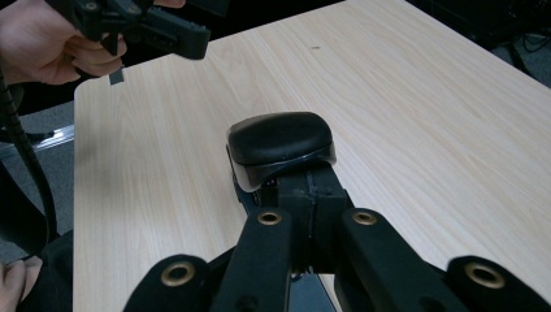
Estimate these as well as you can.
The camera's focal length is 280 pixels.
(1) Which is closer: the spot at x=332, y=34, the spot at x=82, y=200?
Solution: The spot at x=82, y=200.
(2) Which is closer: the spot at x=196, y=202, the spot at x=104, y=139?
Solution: The spot at x=196, y=202.
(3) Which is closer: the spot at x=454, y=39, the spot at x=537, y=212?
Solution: The spot at x=537, y=212.
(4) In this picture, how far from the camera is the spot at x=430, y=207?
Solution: Roughly 28.5 cm.
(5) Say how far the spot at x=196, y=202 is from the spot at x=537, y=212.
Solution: Roughly 34.3 cm.
